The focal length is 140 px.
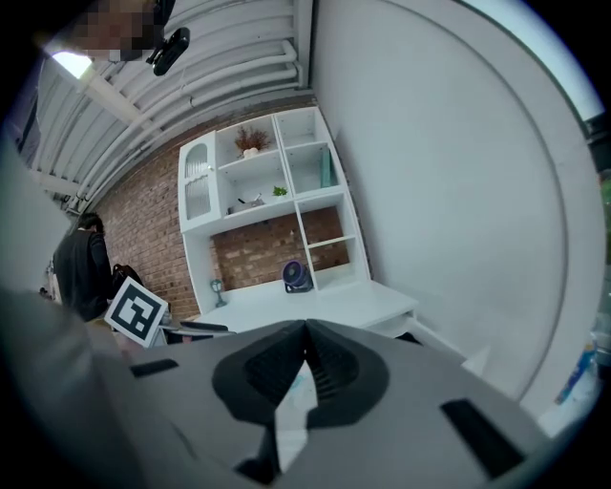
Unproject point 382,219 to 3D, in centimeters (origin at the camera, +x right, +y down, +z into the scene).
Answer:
(43.9, -13.9, 76.7)

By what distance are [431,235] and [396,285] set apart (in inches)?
15.98

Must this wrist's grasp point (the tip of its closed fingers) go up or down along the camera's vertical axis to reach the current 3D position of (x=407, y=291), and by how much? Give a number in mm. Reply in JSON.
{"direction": "down", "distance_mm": 201}

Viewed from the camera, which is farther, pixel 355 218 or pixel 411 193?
pixel 355 218

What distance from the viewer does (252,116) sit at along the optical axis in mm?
1091

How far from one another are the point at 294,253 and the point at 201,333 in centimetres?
86.3

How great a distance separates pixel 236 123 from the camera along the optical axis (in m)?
1.082

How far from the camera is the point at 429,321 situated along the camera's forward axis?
489 millimetres

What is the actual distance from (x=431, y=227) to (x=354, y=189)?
0.701 metres

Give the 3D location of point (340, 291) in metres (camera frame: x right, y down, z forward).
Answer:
(0.165, 0.232, 0.663)

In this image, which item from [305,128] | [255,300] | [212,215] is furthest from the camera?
[305,128]

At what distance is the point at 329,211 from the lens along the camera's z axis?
1.011 meters

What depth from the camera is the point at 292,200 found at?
729 mm

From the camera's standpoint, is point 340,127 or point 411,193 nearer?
point 411,193

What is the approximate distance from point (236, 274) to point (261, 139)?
0.965m

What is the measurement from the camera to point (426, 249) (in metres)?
0.485

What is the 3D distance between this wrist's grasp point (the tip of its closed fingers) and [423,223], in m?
0.611

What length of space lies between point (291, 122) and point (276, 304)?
1.184 metres

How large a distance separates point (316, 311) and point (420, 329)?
35.3 cm

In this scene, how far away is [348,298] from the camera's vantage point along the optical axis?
1.837 ft

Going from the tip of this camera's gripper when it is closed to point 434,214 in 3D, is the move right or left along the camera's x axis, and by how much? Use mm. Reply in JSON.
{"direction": "right", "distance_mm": 467}

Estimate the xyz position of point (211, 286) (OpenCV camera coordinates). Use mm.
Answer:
(-624, 282, 835)

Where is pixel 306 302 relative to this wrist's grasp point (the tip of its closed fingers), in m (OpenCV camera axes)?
(0.011, 0.219, 0.532)

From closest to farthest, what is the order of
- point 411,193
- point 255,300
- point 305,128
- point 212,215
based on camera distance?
point 411,193 < point 212,215 < point 255,300 < point 305,128

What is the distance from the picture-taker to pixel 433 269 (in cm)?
45.5

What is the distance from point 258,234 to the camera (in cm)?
102.3

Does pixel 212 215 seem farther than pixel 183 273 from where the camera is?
No
